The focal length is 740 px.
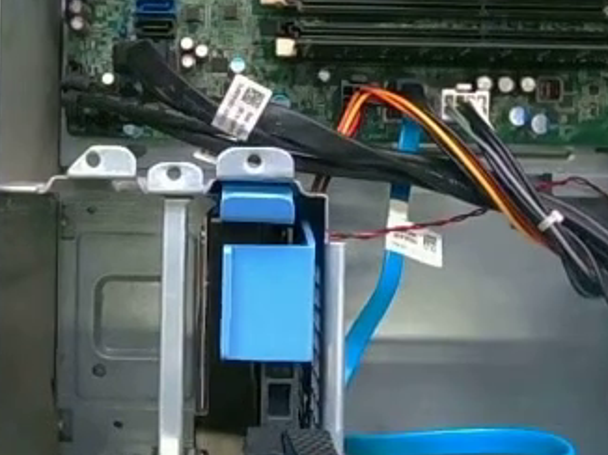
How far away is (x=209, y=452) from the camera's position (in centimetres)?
17.3

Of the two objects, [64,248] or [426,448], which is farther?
[64,248]

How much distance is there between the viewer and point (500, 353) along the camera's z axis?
33.7 centimetres

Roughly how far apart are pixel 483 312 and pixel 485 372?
2.6 cm

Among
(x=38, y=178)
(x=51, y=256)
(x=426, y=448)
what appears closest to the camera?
(x=426, y=448)

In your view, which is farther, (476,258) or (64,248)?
(476,258)

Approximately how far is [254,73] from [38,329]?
133mm

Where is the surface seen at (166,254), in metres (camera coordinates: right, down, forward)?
(-0.032, 0.006, 0.169)

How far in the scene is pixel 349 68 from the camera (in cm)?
30.2

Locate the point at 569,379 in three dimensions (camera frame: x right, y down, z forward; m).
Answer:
(0.116, 0.066, 0.340)

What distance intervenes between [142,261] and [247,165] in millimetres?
166

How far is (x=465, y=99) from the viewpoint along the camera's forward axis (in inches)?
11.27

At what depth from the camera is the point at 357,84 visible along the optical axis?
29.0cm

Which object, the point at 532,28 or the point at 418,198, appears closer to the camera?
the point at 418,198

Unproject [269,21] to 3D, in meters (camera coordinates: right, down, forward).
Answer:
(-0.014, -0.082, 0.289)

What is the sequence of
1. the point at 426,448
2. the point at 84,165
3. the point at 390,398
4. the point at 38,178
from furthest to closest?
the point at 390,398 > the point at 38,178 > the point at 426,448 > the point at 84,165

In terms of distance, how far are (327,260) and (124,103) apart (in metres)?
0.111

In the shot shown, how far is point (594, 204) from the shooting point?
1.065 ft

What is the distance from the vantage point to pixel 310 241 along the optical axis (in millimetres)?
170

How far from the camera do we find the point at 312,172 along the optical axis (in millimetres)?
253

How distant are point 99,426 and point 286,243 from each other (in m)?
0.189

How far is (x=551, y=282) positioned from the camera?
1.109ft
